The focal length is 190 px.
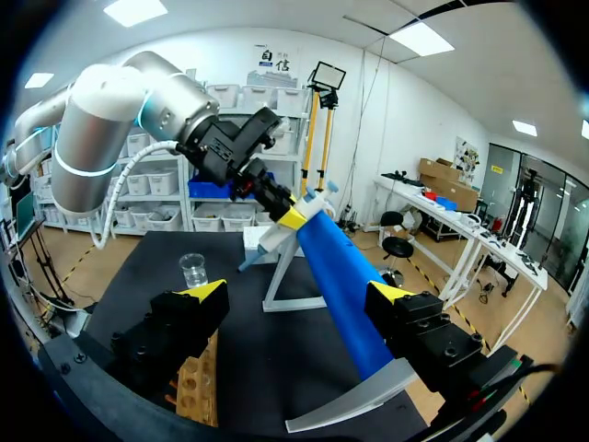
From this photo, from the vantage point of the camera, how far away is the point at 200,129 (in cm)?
20.3

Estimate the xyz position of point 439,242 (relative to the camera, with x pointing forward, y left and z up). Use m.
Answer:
(2.472, -2.236, -0.438)

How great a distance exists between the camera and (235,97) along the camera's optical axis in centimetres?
144.6

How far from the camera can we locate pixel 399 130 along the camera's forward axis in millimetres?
2462

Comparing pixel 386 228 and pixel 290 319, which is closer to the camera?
pixel 290 319

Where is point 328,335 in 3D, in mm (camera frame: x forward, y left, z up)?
(355, -63, -258)

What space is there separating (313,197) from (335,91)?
1.77 m

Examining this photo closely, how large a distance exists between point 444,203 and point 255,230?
181.9 centimetres

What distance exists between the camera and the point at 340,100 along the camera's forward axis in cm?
212.5

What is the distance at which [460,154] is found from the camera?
2.88 m

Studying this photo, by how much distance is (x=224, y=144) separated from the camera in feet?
0.69

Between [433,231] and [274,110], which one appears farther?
[433,231]

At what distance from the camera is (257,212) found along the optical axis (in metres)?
2.24

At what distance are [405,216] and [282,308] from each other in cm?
257.9

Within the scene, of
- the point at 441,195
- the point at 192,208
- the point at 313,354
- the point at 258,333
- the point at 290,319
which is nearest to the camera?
the point at 313,354

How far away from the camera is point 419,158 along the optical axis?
107.17 inches

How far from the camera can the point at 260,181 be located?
24.7 cm

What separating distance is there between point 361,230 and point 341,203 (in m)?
0.49

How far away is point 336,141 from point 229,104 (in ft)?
4.58

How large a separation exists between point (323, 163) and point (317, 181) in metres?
0.41

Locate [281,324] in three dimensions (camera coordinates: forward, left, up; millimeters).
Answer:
(376, 38, -239)

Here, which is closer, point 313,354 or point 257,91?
point 313,354

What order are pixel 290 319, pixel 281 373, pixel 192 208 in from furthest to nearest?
pixel 192 208 → pixel 290 319 → pixel 281 373
